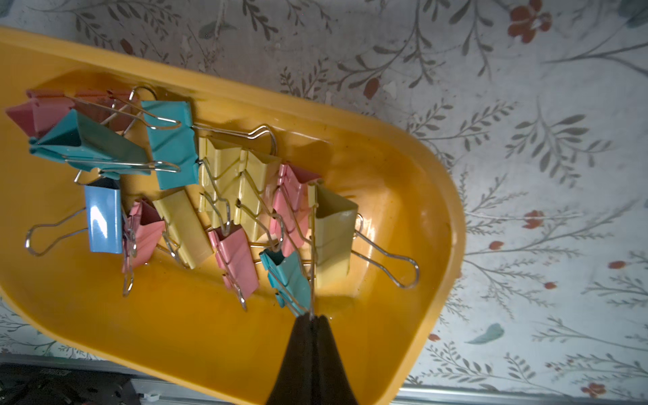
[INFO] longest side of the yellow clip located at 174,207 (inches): 2
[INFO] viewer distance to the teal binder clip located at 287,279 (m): 0.15
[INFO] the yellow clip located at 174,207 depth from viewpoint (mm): 157
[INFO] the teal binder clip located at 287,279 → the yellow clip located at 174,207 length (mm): 90
